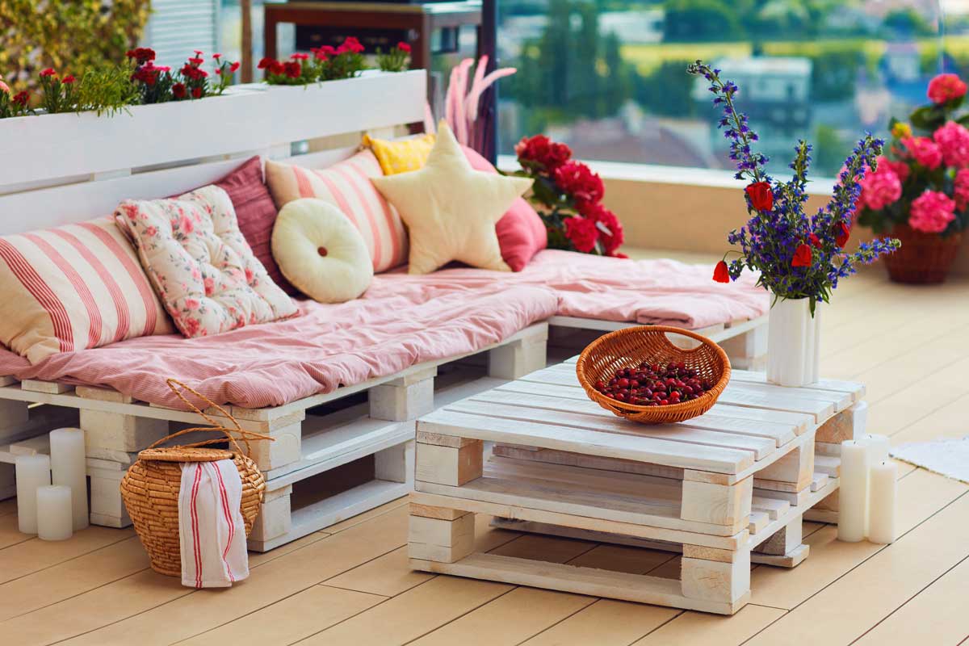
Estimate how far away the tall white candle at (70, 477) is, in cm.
459.9
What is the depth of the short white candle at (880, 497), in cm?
452.4
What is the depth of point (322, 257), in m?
5.981
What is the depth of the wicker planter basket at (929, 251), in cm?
871.6
